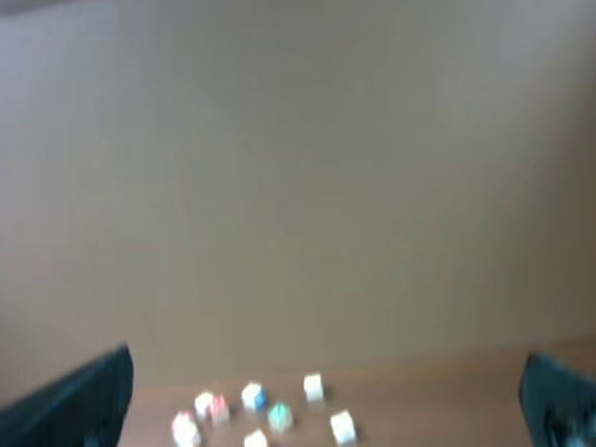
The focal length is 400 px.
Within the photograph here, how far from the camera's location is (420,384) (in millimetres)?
729

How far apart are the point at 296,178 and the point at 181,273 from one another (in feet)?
0.999

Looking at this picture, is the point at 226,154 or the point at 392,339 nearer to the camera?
the point at 226,154

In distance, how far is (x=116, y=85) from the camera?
2.342ft

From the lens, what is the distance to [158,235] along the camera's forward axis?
79.7cm

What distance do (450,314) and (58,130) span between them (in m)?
0.804

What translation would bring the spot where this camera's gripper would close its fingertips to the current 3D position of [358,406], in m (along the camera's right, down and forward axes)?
(0.102, 0.293, 0.618)

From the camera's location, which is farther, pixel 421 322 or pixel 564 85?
pixel 421 322

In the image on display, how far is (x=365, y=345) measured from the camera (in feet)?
2.649

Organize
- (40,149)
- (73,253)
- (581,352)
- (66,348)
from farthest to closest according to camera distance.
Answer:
(66,348)
(73,253)
(40,149)
(581,352)

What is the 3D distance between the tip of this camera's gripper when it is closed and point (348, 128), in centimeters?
62.1

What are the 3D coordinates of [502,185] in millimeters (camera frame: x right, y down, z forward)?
(353, -65, 669)

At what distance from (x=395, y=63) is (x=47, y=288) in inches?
32.20

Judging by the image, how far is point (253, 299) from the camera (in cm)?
81.1

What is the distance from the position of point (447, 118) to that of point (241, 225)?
0.411 meters

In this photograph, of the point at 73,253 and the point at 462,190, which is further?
the point at 73,253

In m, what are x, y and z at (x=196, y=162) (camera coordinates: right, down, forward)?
(-0.180, -0.111, 0.738)

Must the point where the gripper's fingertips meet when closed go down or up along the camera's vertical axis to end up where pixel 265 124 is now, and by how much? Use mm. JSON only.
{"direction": "up", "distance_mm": 204}

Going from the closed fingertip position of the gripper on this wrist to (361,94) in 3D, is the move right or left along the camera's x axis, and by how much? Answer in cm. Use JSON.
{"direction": "right", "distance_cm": 10.0}

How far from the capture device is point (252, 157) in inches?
28.30

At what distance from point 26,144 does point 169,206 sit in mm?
284

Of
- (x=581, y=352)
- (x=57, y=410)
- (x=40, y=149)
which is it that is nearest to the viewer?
(x=57, y=410)

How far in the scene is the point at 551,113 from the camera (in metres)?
0.621

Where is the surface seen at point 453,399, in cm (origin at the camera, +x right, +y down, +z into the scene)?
(26.9, 30.3, 67.5)

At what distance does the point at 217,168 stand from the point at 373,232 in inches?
11.96

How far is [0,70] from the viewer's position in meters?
0.737

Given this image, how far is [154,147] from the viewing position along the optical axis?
2.426ft
